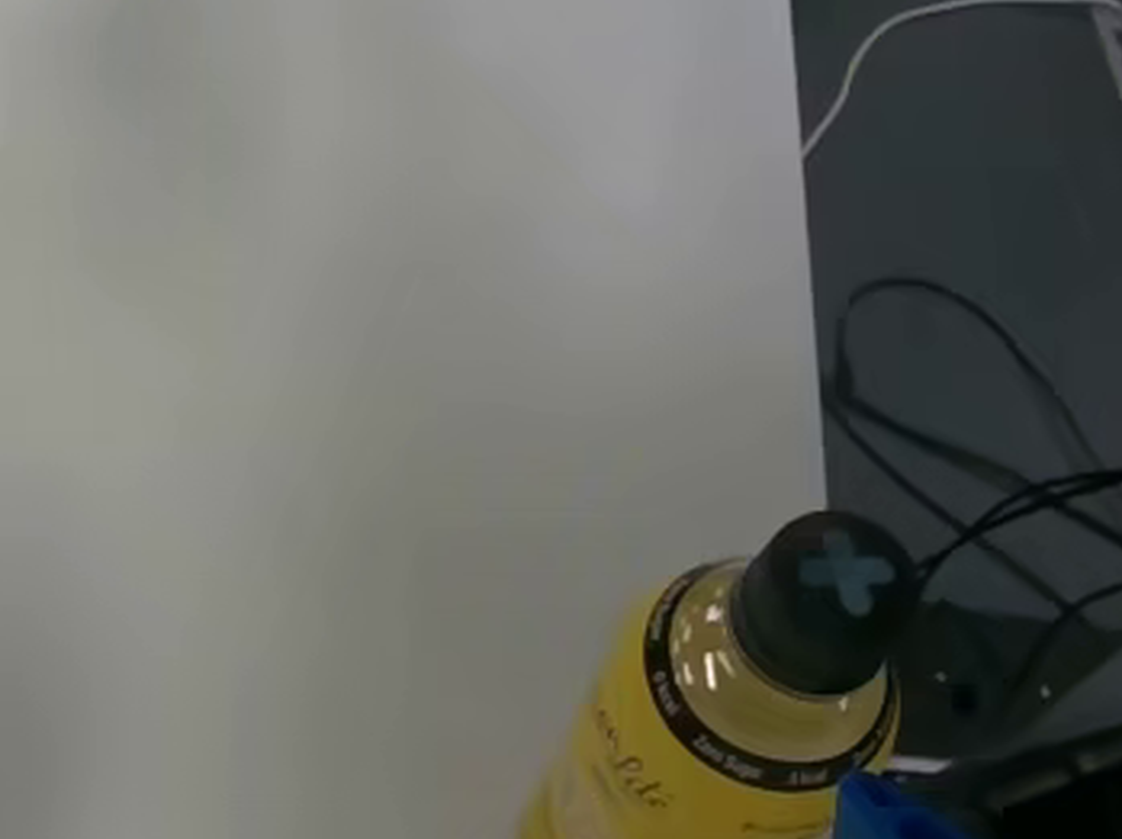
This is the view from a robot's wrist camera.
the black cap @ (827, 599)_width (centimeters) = 4
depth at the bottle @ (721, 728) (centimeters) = 26
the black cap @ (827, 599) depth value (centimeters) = 23
